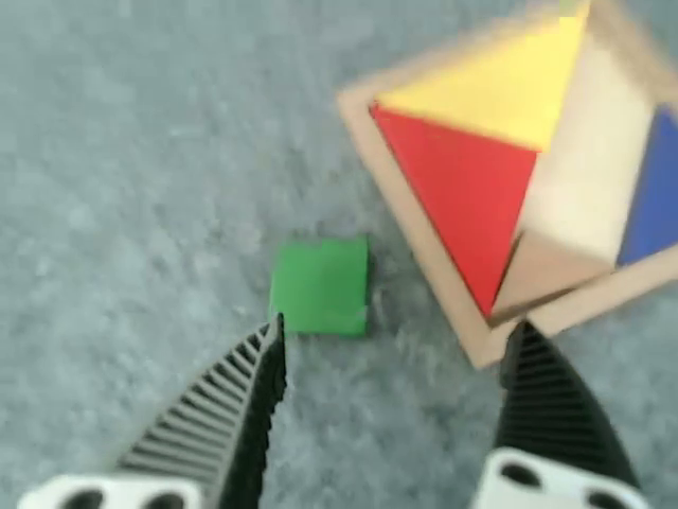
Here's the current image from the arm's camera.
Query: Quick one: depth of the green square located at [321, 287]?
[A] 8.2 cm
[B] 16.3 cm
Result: B
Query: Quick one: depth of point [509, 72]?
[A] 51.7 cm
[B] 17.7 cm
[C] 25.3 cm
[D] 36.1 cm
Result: B
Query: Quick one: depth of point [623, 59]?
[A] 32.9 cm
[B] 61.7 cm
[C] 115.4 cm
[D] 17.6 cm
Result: D
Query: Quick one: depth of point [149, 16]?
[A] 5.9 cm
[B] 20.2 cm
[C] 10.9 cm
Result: B
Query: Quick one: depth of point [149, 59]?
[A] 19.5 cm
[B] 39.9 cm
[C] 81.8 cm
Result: A
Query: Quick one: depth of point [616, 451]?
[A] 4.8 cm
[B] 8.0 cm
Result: B
